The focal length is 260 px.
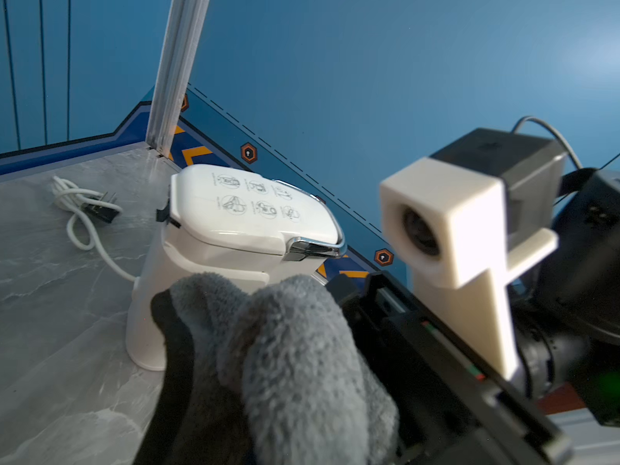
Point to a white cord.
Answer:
[78, 213]

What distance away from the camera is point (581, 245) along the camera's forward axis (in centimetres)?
14.5

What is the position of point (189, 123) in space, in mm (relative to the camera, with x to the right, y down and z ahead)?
(-295, -250, 628)

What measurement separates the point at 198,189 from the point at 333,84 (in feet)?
1.259

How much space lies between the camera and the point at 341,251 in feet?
0.983

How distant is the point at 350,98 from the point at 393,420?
1.725 feet

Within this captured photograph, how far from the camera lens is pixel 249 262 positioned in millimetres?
252

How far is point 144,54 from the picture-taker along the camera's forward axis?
19.70 inches

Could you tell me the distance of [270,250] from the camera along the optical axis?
247mm

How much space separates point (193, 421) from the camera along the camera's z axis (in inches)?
2.38

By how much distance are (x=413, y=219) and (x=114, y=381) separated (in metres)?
0.371

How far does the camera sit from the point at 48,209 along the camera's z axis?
0.385 metres

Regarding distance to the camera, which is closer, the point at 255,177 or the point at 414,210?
the point at 414,210

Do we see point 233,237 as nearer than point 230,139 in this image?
Yes

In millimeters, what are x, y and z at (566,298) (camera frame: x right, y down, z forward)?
(147, 36, 152)

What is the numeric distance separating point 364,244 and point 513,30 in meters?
0.429

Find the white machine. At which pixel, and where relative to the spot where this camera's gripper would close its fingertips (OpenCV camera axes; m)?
[248, 209], offset (-0.058, -0.070, 0.152)

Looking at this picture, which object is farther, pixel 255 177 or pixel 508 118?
pixel 508 118

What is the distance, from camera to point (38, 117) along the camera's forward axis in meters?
0.402
